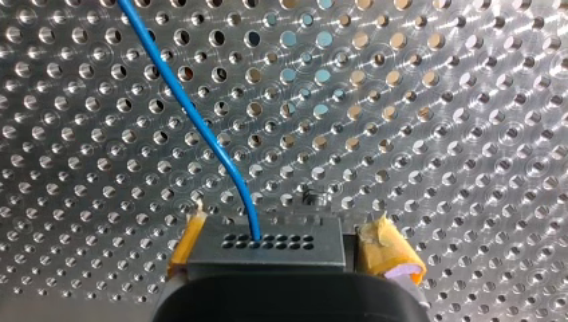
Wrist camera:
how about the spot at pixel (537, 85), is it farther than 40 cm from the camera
No.

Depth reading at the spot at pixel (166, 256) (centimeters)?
About 29.1 cm.

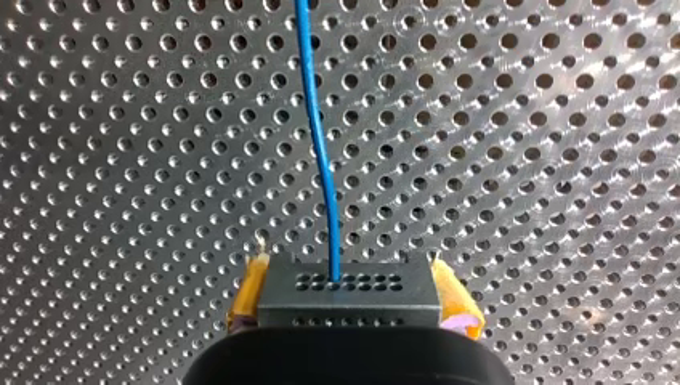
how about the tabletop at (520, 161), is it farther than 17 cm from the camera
Yes.

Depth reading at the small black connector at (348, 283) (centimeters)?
About 11.1 cm.

